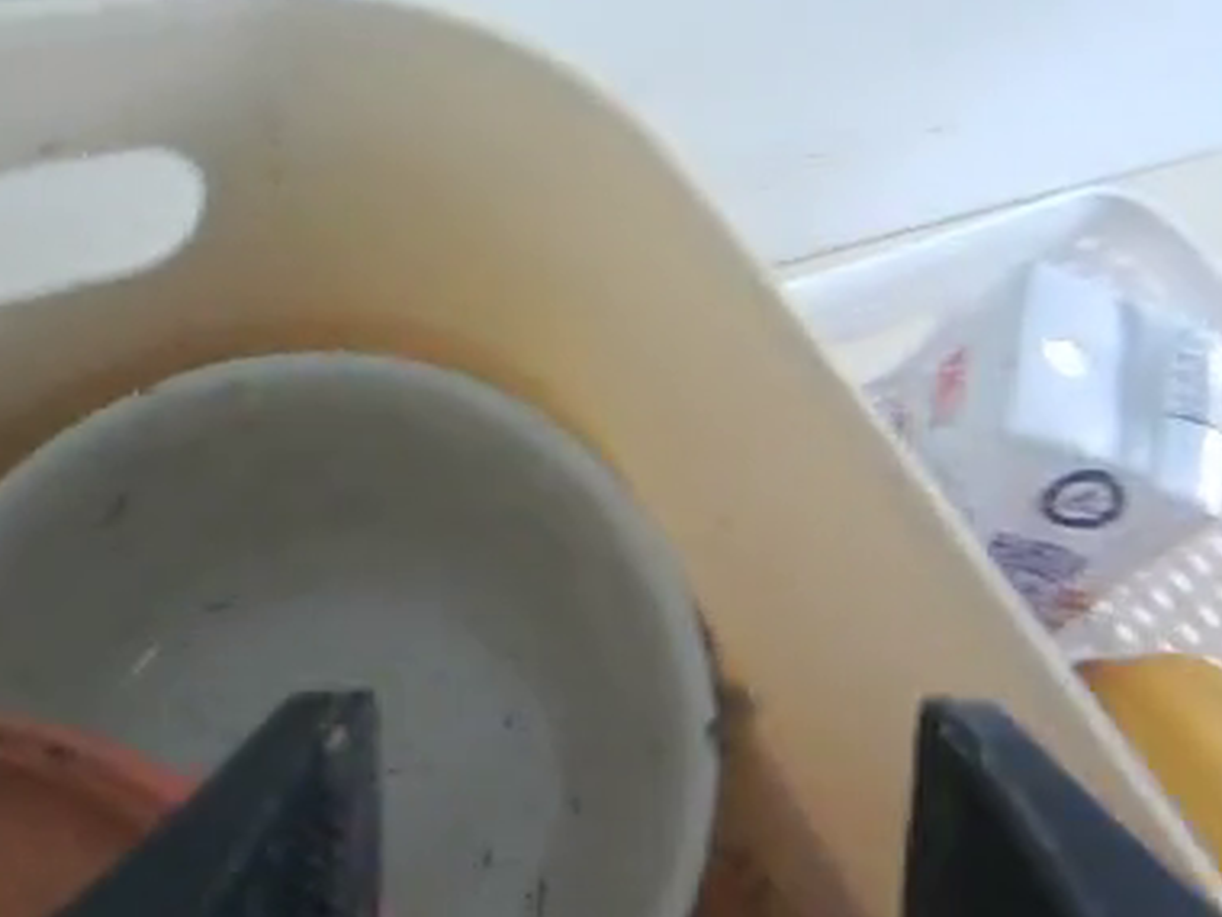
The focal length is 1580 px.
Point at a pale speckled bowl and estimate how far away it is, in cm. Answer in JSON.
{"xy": [255, 532], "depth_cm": 26.4}
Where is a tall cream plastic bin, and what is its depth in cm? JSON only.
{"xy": [429, 194], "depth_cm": 24.5}
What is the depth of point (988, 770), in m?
0.103
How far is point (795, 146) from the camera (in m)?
0.383
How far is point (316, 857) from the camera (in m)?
0.098
